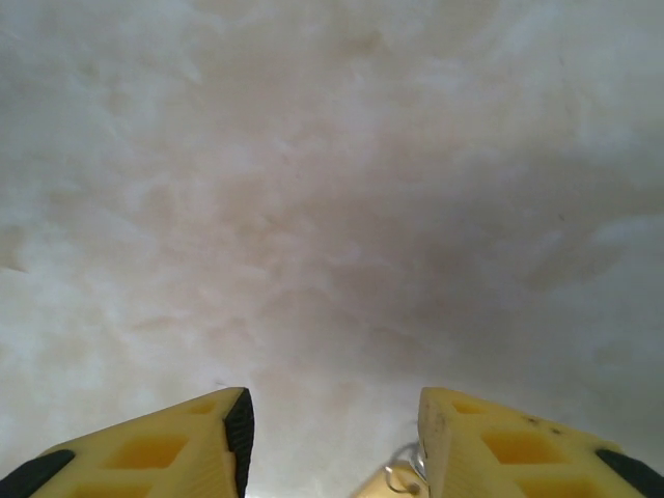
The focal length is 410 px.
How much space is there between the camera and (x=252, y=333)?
0.538ft

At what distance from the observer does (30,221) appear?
0.710 ft

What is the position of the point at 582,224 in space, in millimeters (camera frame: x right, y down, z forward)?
(81, -9, 131)

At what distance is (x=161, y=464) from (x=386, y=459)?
0.090 metres

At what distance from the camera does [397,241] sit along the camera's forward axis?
15.0 cm

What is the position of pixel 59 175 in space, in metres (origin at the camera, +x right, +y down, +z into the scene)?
(-0.144, -0.041, 0.214)

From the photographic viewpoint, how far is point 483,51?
5.89 inches

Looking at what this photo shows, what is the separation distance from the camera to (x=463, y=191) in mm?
145

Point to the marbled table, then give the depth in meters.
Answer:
(312,187), 0.165 meters

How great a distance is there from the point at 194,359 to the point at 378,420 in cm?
8.0

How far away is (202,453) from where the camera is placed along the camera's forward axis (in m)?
0.064

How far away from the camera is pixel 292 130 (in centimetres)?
17.1

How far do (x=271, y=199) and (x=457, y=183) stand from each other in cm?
7.4

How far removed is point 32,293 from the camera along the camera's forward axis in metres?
0.208

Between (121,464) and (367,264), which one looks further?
(367,264)

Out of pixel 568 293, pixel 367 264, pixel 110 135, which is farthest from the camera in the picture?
pixel 110 135

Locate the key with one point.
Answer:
(389, 482)

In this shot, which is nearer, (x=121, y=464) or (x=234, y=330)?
(x=121, y=464)

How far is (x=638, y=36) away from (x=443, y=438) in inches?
5.73
